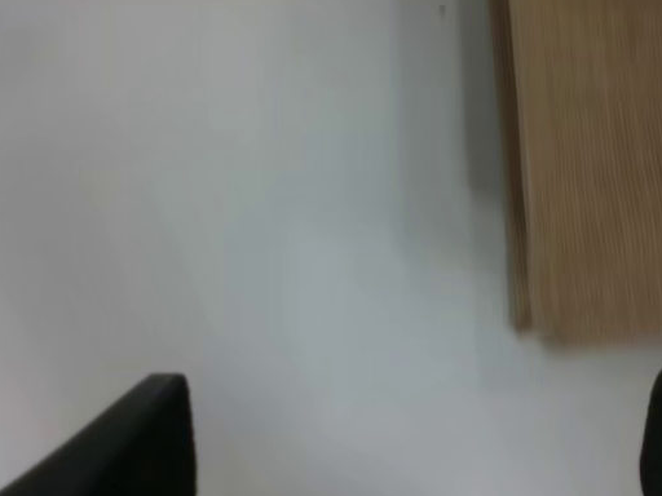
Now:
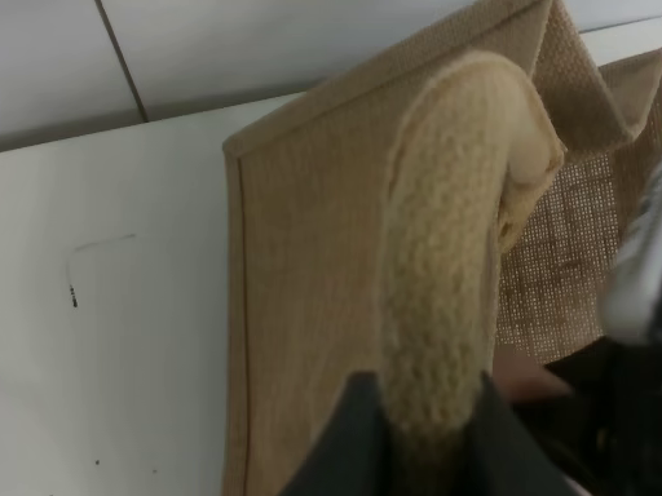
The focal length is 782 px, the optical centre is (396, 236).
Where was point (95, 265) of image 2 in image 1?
out of view
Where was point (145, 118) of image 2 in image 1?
out of view
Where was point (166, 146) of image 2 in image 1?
out of view
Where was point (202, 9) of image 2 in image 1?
out of view
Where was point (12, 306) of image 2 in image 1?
out of view
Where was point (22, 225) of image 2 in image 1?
out of view
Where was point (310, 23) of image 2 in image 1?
out of view
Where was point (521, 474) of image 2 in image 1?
on the gripper
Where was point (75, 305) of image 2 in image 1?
out of view
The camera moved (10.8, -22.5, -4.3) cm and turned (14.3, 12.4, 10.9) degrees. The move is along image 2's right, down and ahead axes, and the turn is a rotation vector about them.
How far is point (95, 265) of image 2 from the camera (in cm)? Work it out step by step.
Same point in image 1: out of view, so can't triangulate
Depth ~ 50.6 cm
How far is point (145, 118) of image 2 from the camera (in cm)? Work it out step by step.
Same point in image 1: out of view, so can't triangulate
Depth ~ 55.2 cm
